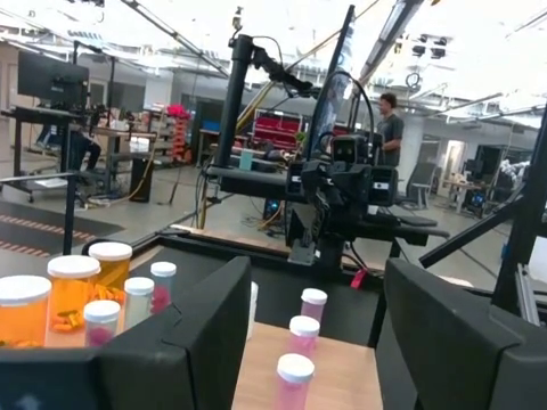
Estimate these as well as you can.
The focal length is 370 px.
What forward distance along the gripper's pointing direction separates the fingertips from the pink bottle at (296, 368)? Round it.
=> 0.14 metres
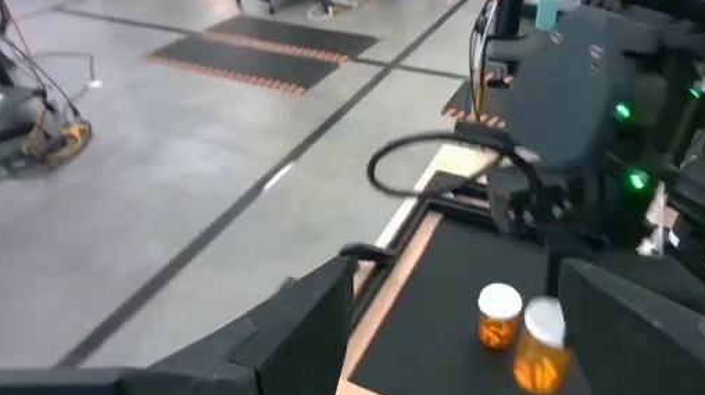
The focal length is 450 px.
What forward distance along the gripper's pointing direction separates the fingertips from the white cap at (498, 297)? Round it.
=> 0.33 metres
